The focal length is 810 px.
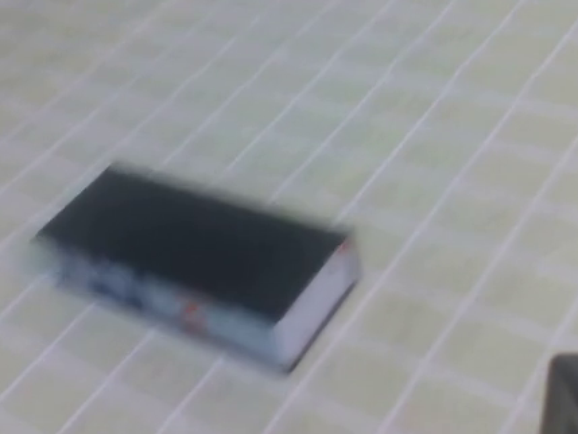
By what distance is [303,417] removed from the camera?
400 millimetres

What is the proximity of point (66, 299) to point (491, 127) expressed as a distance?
0.295m

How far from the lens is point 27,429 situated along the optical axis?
1.384 ft

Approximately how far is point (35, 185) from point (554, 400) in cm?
53.2

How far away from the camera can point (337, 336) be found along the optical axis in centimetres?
43.5

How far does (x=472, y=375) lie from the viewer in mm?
404

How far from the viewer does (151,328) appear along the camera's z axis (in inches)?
18.22

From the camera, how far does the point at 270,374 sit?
42.1cm

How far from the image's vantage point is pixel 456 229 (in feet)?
1.584

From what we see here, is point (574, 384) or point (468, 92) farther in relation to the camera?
point (468, 92)

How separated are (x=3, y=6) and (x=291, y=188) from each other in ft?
1.468

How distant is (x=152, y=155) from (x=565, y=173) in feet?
0.934

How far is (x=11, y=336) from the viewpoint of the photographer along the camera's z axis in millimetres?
483

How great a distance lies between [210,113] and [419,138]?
16.5 centimetres

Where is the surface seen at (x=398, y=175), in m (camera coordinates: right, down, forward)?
(0.071, -0.027, 0.530)

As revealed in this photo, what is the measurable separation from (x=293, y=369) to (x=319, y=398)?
23mm

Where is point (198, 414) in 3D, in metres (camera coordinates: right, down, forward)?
(-0.046, 0.100, 0.407)

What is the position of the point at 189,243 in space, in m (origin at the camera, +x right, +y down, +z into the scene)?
(-0.055, 0.014, 0.449)

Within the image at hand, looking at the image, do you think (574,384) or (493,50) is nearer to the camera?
(574,384)

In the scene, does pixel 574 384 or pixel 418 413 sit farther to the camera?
pixel 418 413

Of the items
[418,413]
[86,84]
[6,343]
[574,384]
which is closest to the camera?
[574,384]

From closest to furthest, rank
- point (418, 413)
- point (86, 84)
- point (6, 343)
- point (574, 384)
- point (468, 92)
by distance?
point (574, 384)
point (418, 413)
point (6, 343)
point (468, 92)
point (86, 84)

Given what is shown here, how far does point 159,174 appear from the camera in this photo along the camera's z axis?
580mm
